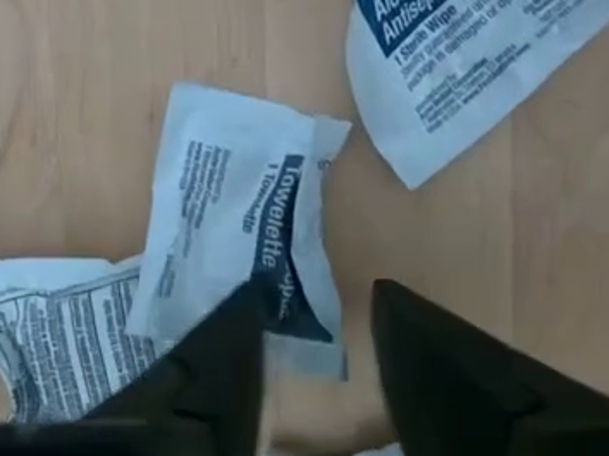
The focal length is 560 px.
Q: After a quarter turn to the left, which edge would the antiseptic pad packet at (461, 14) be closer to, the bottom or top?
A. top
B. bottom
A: A
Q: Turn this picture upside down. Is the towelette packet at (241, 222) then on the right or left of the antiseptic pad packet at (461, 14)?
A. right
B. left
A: A
